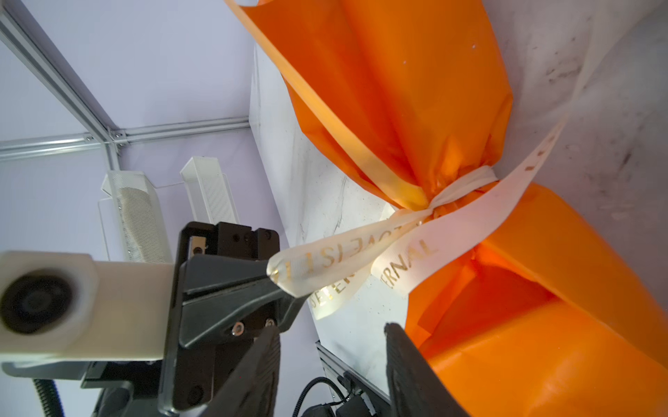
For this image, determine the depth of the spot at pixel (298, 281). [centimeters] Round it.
Close to 11 cm.
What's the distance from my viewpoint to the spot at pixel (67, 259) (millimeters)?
I'd estimate 103 mm.
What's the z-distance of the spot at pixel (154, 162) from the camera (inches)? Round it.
27 in from the camera.
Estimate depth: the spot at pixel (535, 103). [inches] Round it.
Roughly 5 in from the viewpoint.
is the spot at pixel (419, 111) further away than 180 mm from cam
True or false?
false
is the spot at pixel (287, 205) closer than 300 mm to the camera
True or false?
false
